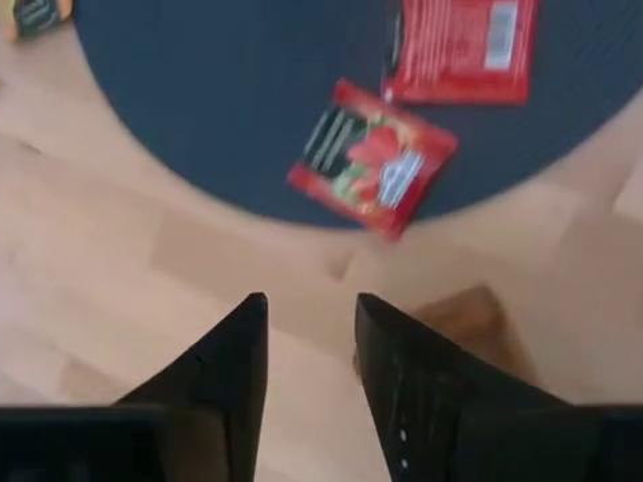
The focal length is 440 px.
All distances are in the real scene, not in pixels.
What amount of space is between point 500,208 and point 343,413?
0.16 metres

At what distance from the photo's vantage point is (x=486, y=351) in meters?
0.21

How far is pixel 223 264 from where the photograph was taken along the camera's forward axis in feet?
0.94

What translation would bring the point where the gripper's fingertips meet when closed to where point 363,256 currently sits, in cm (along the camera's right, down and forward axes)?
(2.5, -0.9, 15.8)

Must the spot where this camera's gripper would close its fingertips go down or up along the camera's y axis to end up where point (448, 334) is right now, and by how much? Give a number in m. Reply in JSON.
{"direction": "down", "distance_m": 0.026}

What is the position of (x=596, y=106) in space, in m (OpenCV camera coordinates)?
(0.141, -0.069, 0.236)

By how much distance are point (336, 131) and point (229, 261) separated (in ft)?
0.36

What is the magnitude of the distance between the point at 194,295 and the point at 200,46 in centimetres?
16.5

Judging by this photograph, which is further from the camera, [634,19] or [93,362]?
[93,362]

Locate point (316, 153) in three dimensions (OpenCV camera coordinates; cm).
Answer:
(-0.4, -5.3, 26.5)

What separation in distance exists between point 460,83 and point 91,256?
0.27 meters

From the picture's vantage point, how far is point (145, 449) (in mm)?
34

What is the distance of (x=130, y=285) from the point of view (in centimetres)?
30.3

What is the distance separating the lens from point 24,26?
29.4 centimetres

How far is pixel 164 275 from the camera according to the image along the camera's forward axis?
0.30 m

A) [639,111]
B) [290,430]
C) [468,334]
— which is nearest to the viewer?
[468,334]

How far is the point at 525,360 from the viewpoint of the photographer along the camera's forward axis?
256mm

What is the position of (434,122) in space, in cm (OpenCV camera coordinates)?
(6.3, -6.7, 25.2)

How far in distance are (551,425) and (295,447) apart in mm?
281

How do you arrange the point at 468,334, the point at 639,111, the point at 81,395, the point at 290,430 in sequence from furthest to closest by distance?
1. the point at 81,395
2. the point at 290,430
3. the point at 639,111
4. the point at 468,334

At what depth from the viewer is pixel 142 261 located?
298 millimetres

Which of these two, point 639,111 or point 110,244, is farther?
point 110,244

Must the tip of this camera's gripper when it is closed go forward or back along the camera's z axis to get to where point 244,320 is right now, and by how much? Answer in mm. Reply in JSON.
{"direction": "back", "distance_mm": 22}

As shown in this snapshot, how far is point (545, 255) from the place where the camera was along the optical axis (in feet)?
0.82

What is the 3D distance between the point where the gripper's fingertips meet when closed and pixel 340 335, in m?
0.17

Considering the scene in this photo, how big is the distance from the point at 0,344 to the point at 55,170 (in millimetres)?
157

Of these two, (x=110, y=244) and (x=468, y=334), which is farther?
(x=110, y=244)
